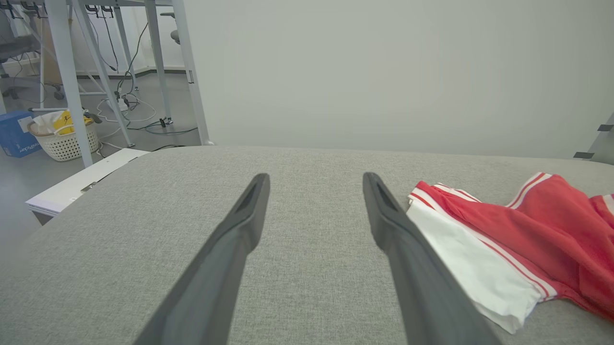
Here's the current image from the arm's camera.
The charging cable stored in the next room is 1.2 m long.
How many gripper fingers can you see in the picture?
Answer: Two
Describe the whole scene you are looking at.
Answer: Your two dark gripper fingers reach over a grey textured surface, with a crumpled red and white cloth on the right. A plain pale panel stands behind the surface. In the background on the left there are metal legs, loose cables, a white basket and a blue box on a grey floor.
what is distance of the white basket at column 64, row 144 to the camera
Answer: That's 103.8 centimeters.
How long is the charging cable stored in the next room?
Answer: 1.2 m
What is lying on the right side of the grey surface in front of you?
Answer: A red and white cloth
